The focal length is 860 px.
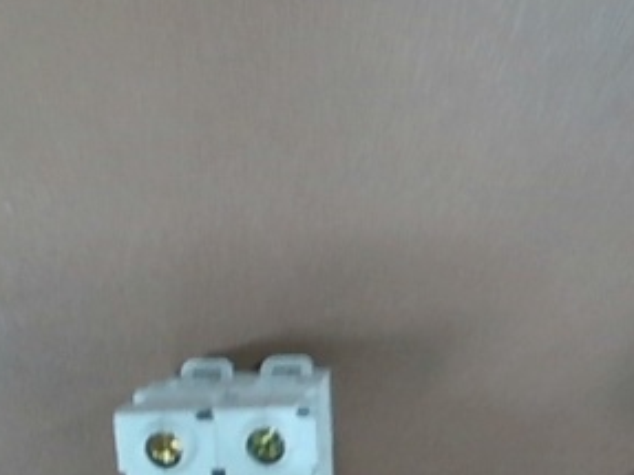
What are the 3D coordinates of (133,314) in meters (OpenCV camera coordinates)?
(-0.040, 0.017, 0.191)

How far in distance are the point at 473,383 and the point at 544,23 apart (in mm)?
78

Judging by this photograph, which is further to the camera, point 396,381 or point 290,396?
point 396,381

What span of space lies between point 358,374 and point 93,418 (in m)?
0.061

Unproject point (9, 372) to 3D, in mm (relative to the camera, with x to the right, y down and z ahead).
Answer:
(-69, 31, 194)

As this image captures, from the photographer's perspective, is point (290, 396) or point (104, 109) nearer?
point (290, 396)

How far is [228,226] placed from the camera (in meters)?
0.188

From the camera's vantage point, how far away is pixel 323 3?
184 millimetres

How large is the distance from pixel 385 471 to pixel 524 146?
0.255 feet

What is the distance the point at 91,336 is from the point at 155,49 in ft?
0.209

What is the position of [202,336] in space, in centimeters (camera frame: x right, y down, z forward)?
(-2.5, 2.2, 19.1)

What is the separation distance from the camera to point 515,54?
0.181m

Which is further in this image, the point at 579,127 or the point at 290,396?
the point at 579,127

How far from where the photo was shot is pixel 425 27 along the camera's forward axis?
0.599 feet

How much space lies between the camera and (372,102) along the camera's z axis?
0.184m

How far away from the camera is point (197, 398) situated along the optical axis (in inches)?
6.27

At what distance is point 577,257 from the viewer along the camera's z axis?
183mm

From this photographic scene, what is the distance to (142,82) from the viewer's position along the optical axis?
18.8 centimetres

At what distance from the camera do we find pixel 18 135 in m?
0.191

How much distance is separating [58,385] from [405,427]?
3.10 inches

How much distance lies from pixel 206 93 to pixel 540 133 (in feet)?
0.233
